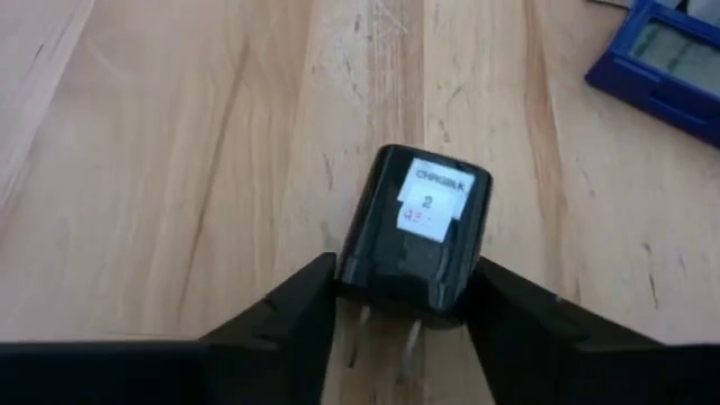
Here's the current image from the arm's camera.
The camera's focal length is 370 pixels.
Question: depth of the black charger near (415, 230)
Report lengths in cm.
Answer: 8.6 cm or so.

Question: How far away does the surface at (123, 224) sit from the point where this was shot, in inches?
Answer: Maybe 4.0 in.

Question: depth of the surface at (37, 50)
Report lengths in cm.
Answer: The camera is 12.3 cm from the surface at (37, 50).

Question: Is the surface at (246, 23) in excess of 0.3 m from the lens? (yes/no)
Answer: no

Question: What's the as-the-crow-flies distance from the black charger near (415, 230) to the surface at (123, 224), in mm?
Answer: ~81 mm

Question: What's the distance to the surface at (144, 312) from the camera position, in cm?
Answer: Maybe 9.4 cm.

